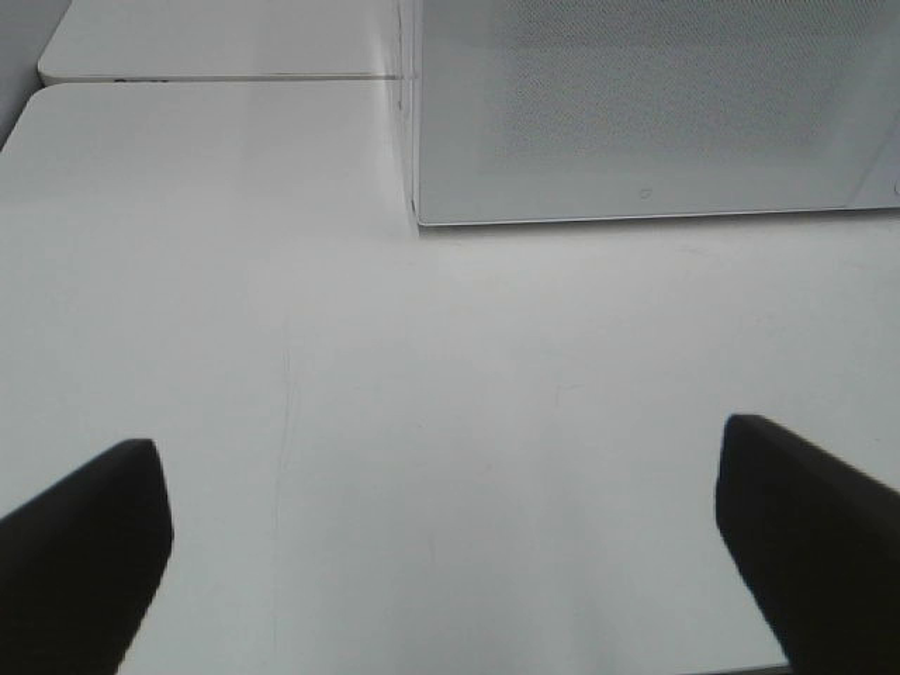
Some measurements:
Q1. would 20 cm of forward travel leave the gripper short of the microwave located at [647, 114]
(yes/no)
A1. yes

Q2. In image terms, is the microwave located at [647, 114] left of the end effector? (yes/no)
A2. no

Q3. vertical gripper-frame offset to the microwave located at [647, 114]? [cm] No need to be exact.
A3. up 3

